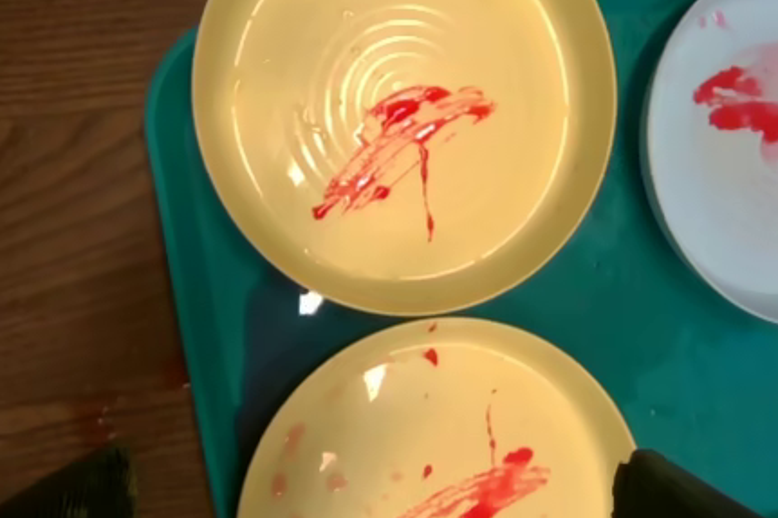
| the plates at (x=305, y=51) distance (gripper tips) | 0.21 metres. |
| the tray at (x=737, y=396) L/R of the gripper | Right. |
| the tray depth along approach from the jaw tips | 0.18 metres. |
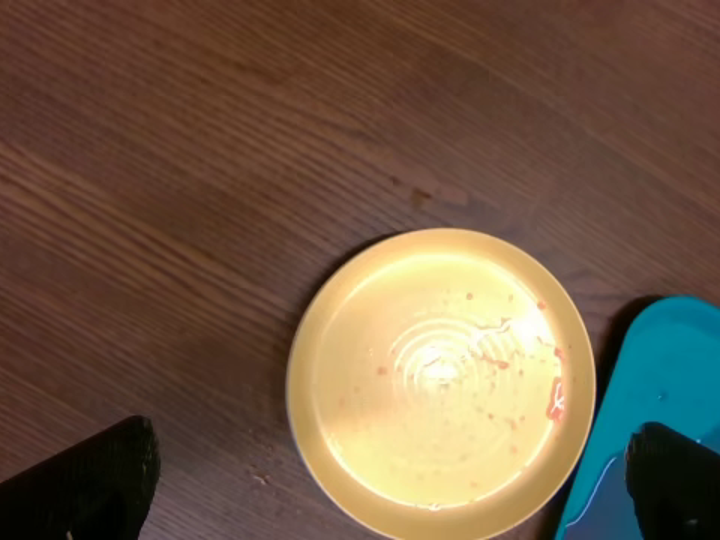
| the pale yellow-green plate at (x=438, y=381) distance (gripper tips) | 0.21 metres. |
